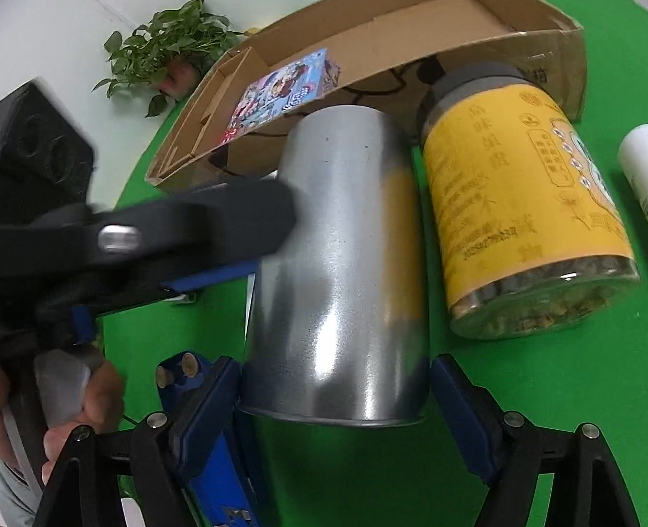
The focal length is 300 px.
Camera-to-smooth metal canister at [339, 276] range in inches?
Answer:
Somewhere near 4.1 inches.
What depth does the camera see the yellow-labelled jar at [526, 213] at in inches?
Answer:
3.0 inches, roughly.
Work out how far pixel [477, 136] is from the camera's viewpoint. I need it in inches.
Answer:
That's 3.7 inches.
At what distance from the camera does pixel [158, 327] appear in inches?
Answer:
Looks like 11.2 inches.
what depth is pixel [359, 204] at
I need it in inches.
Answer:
I'd say 4.5 inches.
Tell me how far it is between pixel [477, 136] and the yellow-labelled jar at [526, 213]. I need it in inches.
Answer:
roughly 1.5 inches
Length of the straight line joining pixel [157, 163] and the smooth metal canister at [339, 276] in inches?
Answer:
approx 13.2 inches
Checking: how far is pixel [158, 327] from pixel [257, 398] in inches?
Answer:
Just about 9.8 inches.
